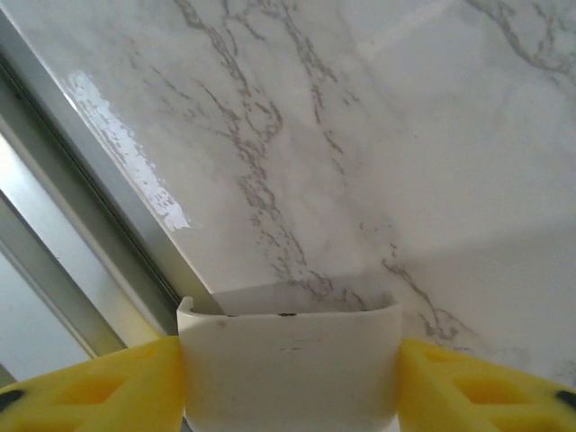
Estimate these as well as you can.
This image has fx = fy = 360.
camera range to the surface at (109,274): 3 inches.
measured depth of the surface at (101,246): 3 inches.
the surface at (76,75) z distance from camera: 3 inches.
